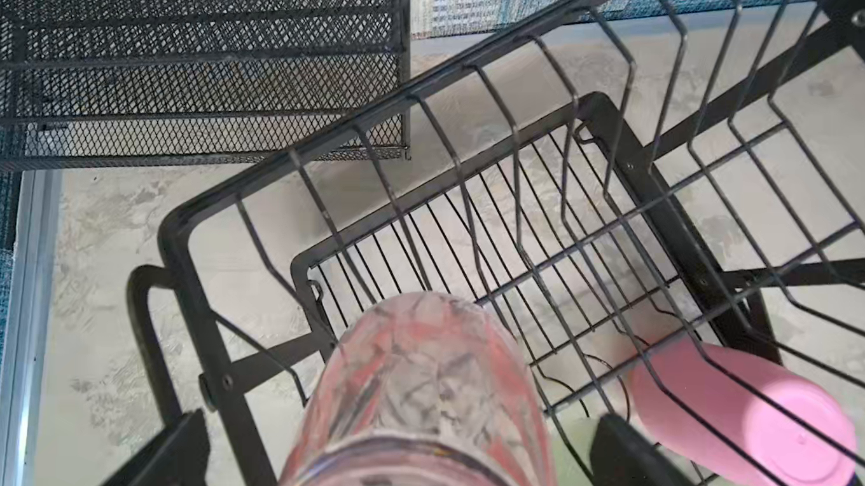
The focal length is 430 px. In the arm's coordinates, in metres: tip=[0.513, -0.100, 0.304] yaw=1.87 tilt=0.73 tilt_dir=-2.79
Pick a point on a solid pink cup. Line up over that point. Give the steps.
Solid pink cup: at (804, 462)
Spot straight below the gripper: (407, 348)
Gap right in the picture ~ 0.213 m
Gap up in the picture ~ -0.046 m
Picture right, in the arm's axes = (cos(yaw), sin(yaw)) = (cos(1.87), sin(1.87)) = (-0.295, 0.956)
Picture up, in the arm's axes = (-sin(yaw), cos(yaw)) = (-0.956, -0.295)
Move = gap right * picture right + gap up * picture up = 0.213 * (-0.295, 0.956) + (-0.046) * (-0.956, -0.295) = (-0.019, 0.217) m
Target = tip + move = (0.513, -0.100) + (-0.019, 0.217) = (0.494, 0.117) m
Distance to move = sqrt((-0.019)**2 + 0.217**2) = 0.218 m
Lined up before moving (within 0.02 m)? 0.218 >= 0.02, so no
